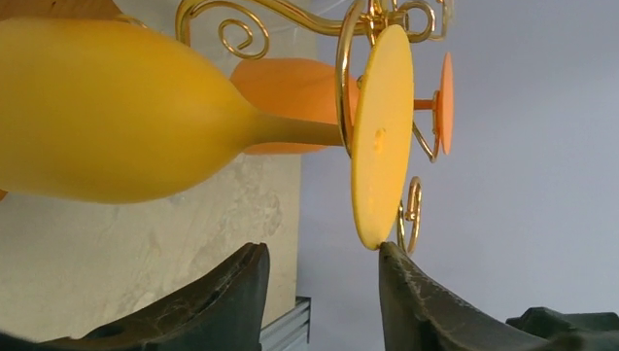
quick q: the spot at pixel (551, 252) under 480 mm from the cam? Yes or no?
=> No
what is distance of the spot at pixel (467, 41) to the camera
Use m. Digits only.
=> 0.752
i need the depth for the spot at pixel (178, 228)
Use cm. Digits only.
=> 54.9
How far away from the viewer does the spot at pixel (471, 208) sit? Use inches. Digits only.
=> 29.5
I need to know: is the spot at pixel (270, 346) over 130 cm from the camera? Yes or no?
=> No
